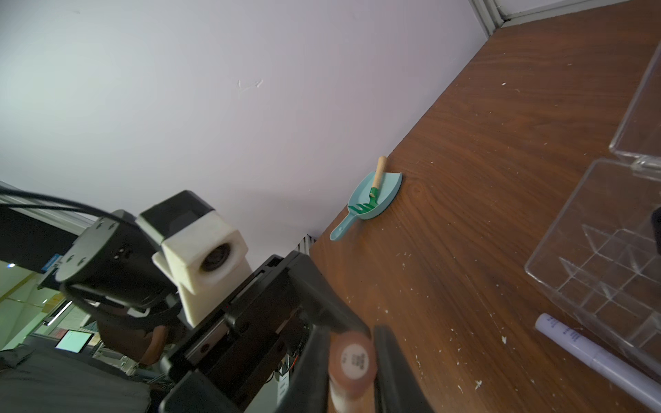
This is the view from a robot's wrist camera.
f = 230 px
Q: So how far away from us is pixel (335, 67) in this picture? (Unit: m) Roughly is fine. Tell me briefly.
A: Maybe 0.54 m.
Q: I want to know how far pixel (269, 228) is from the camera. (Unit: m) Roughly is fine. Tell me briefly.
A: Depth: 0.67 m.
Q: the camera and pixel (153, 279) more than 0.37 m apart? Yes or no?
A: No.
